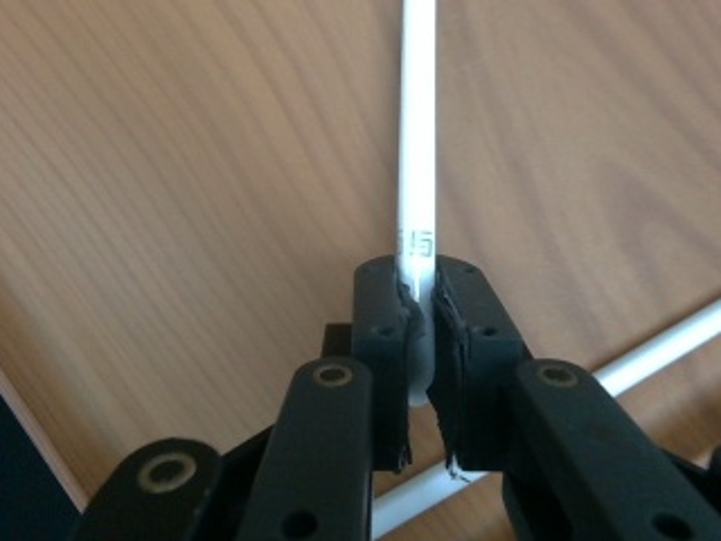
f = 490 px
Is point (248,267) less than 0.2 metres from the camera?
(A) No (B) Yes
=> B
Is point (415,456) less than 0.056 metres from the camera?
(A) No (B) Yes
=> A
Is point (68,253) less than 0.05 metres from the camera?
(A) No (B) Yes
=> A
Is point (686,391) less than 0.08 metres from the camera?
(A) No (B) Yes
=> A
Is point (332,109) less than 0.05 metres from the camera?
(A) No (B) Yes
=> A
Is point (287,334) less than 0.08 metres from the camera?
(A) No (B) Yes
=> A
